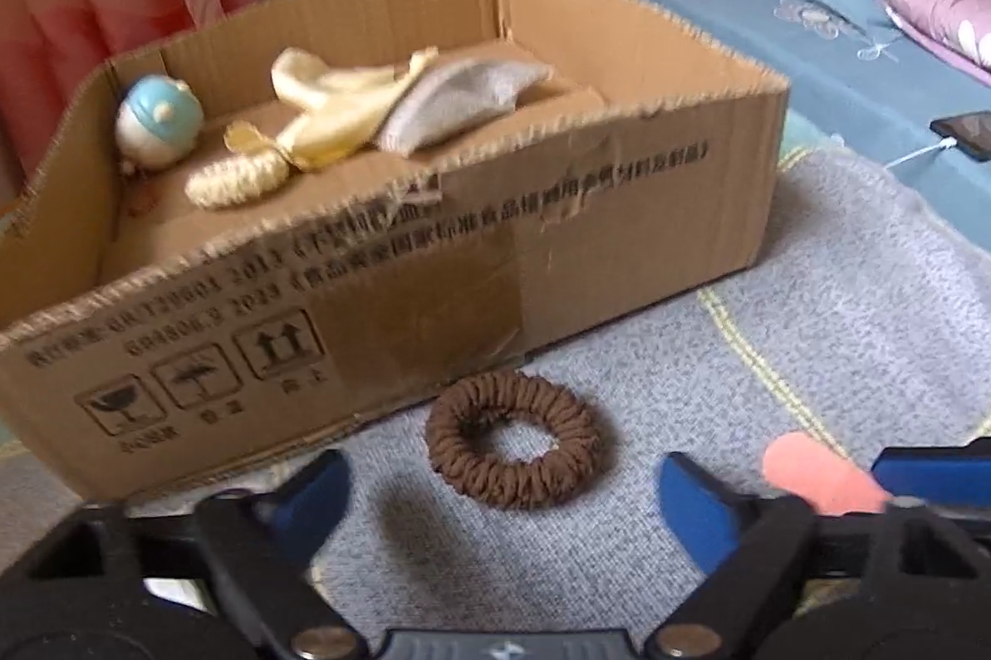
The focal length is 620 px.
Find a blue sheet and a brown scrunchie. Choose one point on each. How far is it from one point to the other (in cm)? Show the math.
Blue sheet: pixel (870, 100), depth ~ 58.6 cm
Brown scrunchie: pixel (488, 399), depth ~ 17.6 cm
Gap in the image plane ~ 49.9 cm
Depth gap = 58.6 - 17.6 = 41.0 cm
Straight-line distance = sqrt(gap in the image plane**2 + depth gap**2) = sqrt(49.9**2 + 41.0**2) = 64.6 cm
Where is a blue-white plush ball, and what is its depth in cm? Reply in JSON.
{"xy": [160, 118], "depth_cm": 26.2}
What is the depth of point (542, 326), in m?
0.191
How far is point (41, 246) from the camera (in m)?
0.174
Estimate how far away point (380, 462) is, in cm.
17.9
